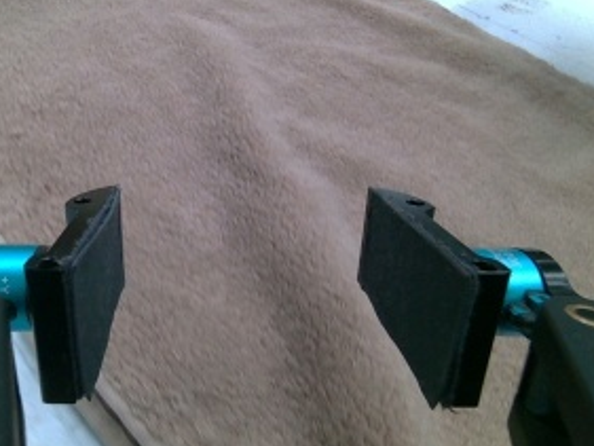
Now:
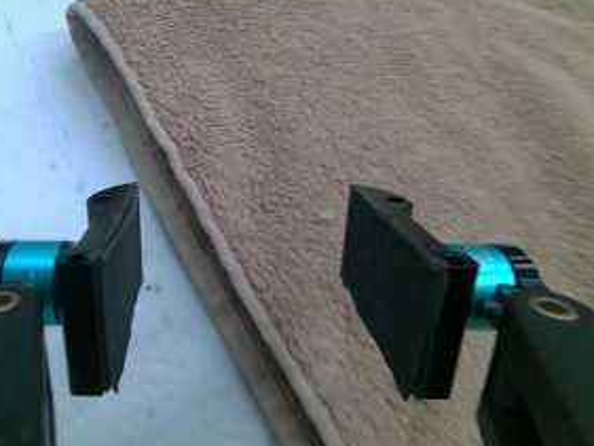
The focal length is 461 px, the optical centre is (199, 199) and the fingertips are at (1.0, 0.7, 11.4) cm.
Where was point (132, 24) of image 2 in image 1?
out of view
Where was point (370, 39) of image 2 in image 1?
[77, 27]
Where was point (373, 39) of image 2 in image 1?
[79, 27]
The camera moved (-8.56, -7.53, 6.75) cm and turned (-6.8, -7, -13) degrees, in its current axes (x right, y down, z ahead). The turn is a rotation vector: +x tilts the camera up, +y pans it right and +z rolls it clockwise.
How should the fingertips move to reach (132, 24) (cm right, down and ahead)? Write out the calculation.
Match in image 1: out of view, so can't triangulate
Depth ≈ 18.3 cm
Right of the camera = (x − centre x) × depth / focal length = (132 − 199) × 18.3 / 461 = -2.7 cm
Down from the camera = (y − centre y) × depth / focal length = (24 − 199) × 18.3 / 461 = -6.9 cm
From the fingertips = (right, down, depth) − fingertips = (-2.7, -6.9, 18.3) − (1.0, 0.7, 11.4) = (-3.7, -7.6, 6.9) cm
Between the fingers? no
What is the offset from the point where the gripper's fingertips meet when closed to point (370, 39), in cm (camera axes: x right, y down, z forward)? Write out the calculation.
Match in image 1: (77, 27)
Lens distortion: small
Without the rotation = (77, 27) rotated by (6.8, 7, 13) degrees = (179, -52)
Parallax in x = 179 − 370 = -191 px
Pixels from centre = 179 − 199 = -20 px
Depth = (focal length × move right − pixels from centre × move ahead) / parallax = (461 × (-8.56) − (-20) × 6.75) / (-191) = (-3946.16 − (-135)) / (-191) = -3811.16 / (-191) = 20.0 cm
Right of the camera = (x − centre x) × depth / focal length = (370 − 199) × 20.0 / 461 = 7.4 cm
Down from the camera = (y − centre y) × depth / focal length = (39 − 199) × 20.0 / 461 = -6.9 cm
From the fingertips = (right, down, depth) − fingertips = (7.4, -6.9, 20.0) − (1.0, 0.7, 11.4) = (6.4, -7.6, 8.6) cm
Between the fingers? no
